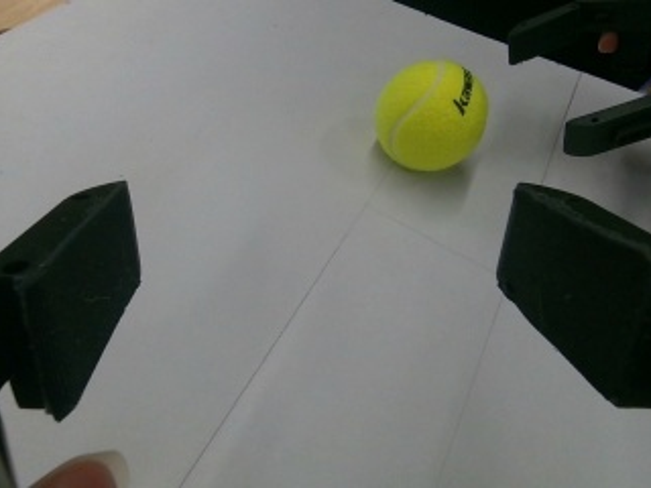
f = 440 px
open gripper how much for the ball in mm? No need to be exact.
63 mm.
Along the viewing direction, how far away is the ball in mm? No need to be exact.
245 mm.
